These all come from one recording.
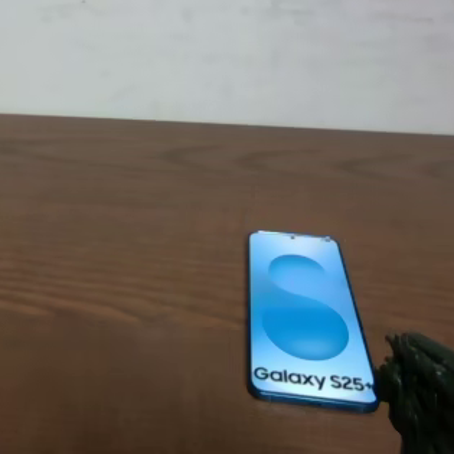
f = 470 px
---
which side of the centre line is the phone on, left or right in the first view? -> Right
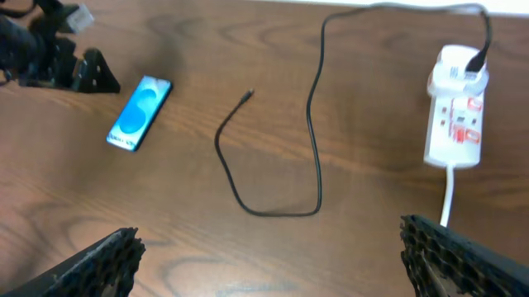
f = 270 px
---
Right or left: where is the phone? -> Left
